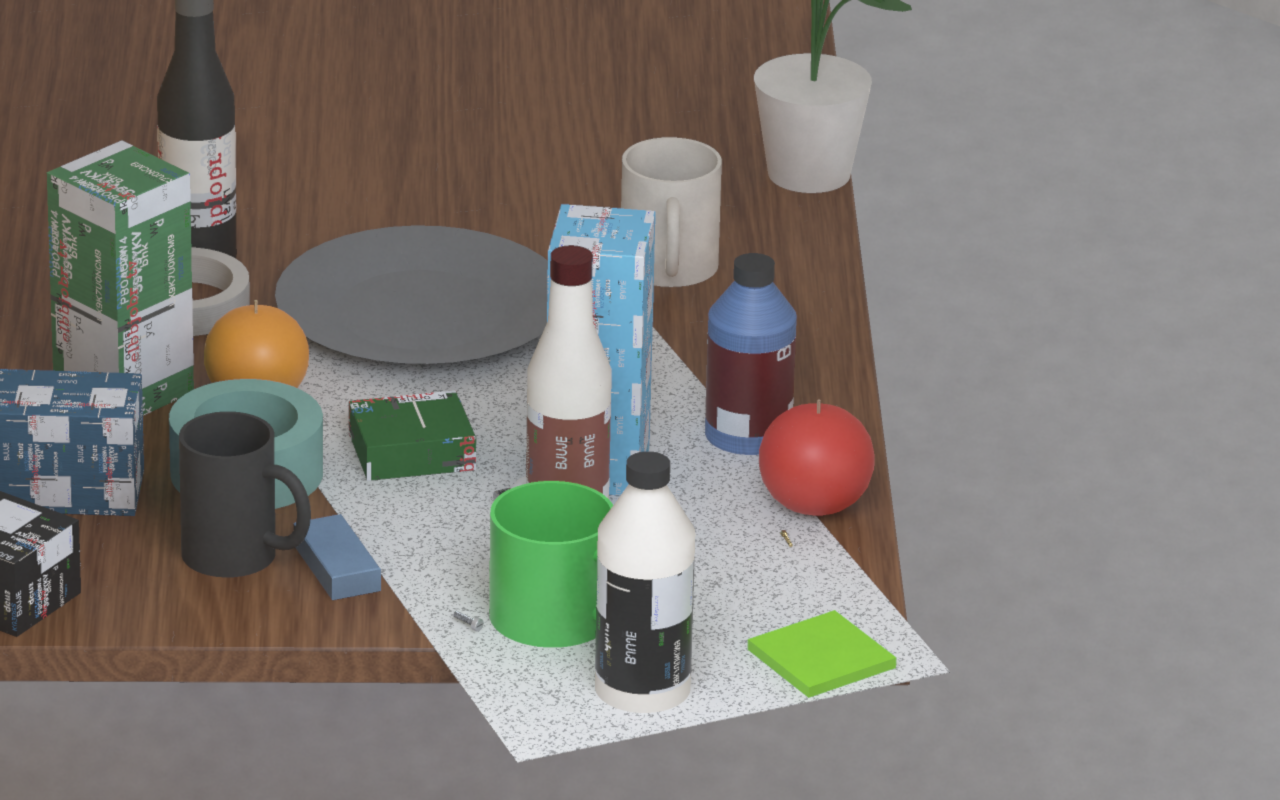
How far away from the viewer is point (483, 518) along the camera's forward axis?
4241mm

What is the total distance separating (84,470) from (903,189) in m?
2.681

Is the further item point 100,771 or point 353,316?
point 100,771

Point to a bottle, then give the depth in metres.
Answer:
[749,357], 4.289 metres

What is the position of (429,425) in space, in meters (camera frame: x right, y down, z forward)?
(-0.155, 0.019, 4.299)

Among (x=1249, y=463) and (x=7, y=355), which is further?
(x=1249, y=463)

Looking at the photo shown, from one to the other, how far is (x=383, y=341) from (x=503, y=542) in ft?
1.428

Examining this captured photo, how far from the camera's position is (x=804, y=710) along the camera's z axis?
5.793 metres

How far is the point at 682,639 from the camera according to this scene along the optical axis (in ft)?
13.127

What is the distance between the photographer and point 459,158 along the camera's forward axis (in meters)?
4.744

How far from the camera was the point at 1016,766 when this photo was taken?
5712 mm

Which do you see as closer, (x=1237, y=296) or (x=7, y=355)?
(x=7, y=355)

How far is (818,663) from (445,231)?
679 mm

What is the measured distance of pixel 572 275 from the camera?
4097 millimetres

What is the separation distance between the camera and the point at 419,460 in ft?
14.059

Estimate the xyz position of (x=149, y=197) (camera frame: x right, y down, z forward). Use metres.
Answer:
(-0.360, -0.148, 4.281)

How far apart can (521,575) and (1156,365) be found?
2457 mm

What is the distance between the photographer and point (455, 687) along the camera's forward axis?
5817 millimetres

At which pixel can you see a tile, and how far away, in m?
[821,653], 4.071 m
